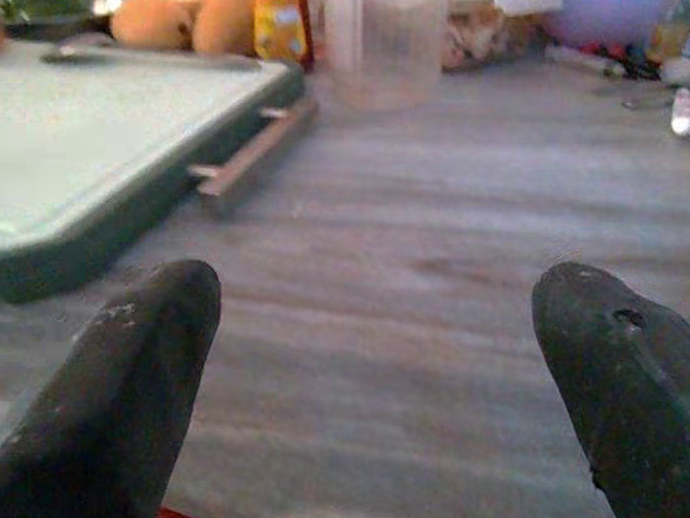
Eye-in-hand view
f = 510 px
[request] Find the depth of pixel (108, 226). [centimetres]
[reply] 21.2 centimetres.
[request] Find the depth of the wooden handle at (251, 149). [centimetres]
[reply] 27.4 centimetres.
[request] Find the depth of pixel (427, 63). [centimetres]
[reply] 36.9 centimetres.
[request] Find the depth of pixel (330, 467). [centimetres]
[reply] 14.0 centimetres.
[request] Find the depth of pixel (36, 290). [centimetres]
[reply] 19.3 centimetres.
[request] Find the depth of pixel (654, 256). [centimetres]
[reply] 21.7 centimetres.
